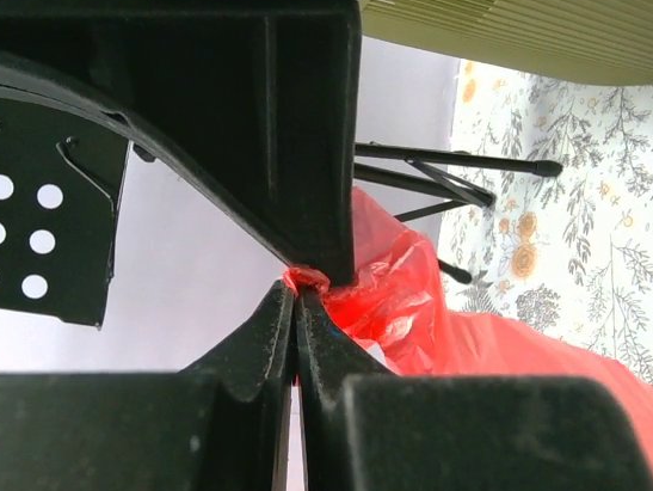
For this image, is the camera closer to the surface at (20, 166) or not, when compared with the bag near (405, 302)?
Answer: No
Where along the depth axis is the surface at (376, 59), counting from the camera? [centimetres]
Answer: 71.7cm
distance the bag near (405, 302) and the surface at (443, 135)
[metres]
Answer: 0.620m
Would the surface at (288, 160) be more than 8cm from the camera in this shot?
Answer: Yes
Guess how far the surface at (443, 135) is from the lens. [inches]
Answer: 29.2in
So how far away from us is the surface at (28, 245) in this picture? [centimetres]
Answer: 41.5cm
